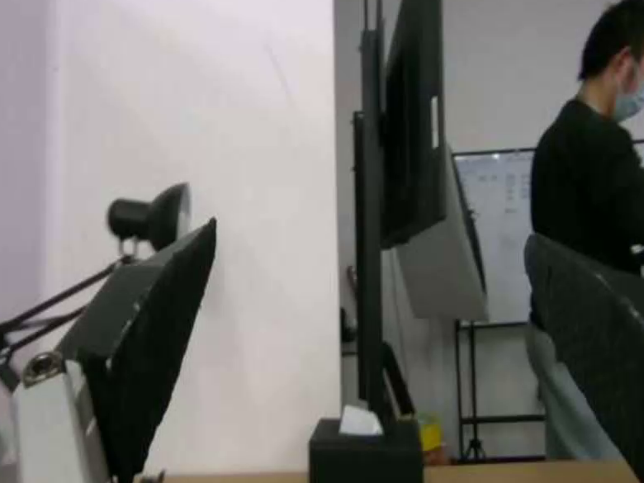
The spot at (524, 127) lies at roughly 2.84 m from the camera.
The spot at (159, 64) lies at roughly 0.95 m from the camera.
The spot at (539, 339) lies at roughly 1.38 m from the camera.
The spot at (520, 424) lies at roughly 2.77 m from the camera.
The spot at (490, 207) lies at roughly 2.71 m from the camera.
